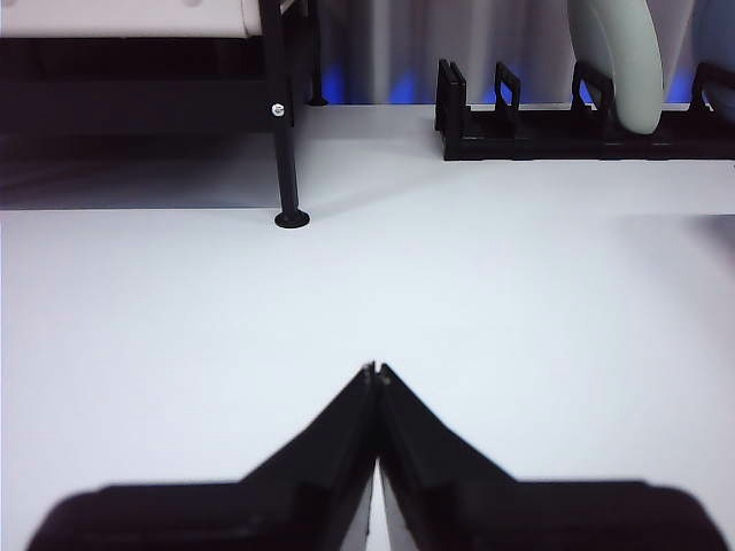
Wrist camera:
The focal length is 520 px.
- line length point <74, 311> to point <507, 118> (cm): 46.4
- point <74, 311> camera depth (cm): 33.2
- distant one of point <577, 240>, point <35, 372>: point <577, 240>
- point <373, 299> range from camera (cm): 34.3
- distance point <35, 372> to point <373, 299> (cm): 19.7
